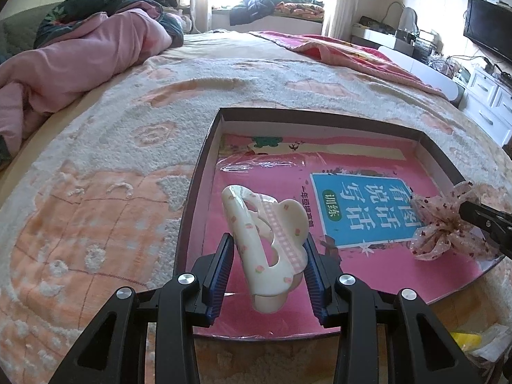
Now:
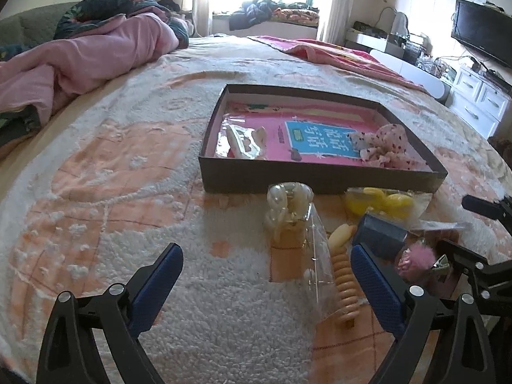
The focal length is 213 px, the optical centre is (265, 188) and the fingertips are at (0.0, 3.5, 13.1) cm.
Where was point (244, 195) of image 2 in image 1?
[257, 346]
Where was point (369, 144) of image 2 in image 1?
[432, 218]
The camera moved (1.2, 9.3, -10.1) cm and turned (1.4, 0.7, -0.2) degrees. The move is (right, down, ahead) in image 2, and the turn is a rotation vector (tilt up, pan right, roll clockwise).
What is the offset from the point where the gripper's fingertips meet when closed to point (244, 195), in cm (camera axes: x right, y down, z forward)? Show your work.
Same point in image 1: (257, 346)
Lens distortion: too large to triangulate
Depth ≈ 20.0 cm
Right of the camera = (x − centre x) × depth / focal length = (244 − 265) × 20.0 / 213 = -2.0 cm
Down from the camera = (y − centre y) × depth / focal length = (195 − 188) × 20.0 / 213 = 0.7 cm
Offset = (right, down, depth) − fingertips = (-2.0, 0.7, 20.0) − (0.0, 3.5, 13.1) = (-2.0, -2.8, 6.9) cm
If I closed now, would that point be between the fingertips? no
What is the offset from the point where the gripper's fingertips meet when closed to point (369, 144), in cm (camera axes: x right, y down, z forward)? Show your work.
Same point in image 1: (432, 218)
Lens distortion: too large to triangulate
Depth ≈ 25.5 cm
Right of the camera ≈ 13.9 cm
Down from the camera ≈ -5.8 cm
Offset = (right, down, depth) − fingertips = (13.9, -5.8, 25.5) − (0.0, 3.5, 13.1) = (13.9, -9.3, 12.4) cm
If I closed now, would that point be between the fingertips? no
